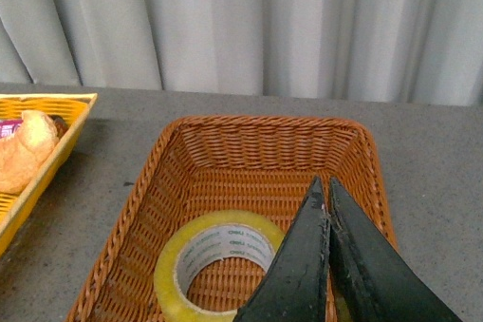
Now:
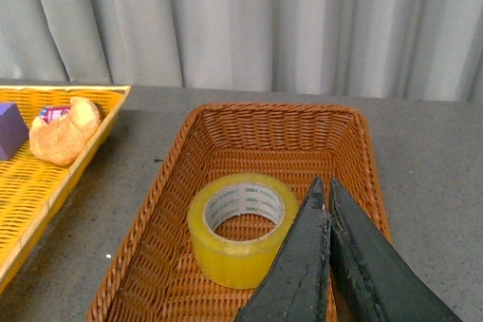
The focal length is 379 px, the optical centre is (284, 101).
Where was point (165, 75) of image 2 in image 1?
[141, 77]
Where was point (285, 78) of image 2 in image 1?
[277, 80]
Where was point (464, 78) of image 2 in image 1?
[479, 80]
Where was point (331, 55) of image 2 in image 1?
[330, 54]
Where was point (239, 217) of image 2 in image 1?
[222, 261]
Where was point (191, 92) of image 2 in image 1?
[171, 96]
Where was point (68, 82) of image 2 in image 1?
[31, 84]
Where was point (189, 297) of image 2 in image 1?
out of view
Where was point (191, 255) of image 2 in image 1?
[161, 317]
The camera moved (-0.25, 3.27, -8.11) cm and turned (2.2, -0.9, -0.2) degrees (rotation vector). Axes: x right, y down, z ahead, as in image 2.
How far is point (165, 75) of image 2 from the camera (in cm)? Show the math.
Match in image 1: (141, 77)
Lens distortion: small
With the camera's turn undone = (141, 77) rotated by (-2.2, 0.9, 0.2) degrees = (148, 91)
Parallax in x = 148 - 165 = -17 px
Pixels from centre = 148 - 284 = -136 px
Depth = (focal length * move right - pixels from centre * move ahead) / parallax = (379 * (-0.25) - (-136) * (-8.11)) / (-17) = (-94.75 - 1102.96) / (-17) = -1197.71 / (-17) = 70.5 cm
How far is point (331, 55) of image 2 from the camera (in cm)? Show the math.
Match in image 1: (330, 54)
Lens distortion: small
With the camera's turn undone = (330, 54) rotated by (-2.2, 0.9, 0.2) degrees = (336, 69)
Parallax in y = 69 - 55 = 14 px
Pixels from centre = 69 - 101 = -32 px
Depth = (focal length * move down - pixels from centre * move ahead) / parallax = (379 * 3.27 - (-32) * (-8.11)) / 14 = (1239.33 - 259.52) / 14 = 979.81 / 14 = 70.0 cm
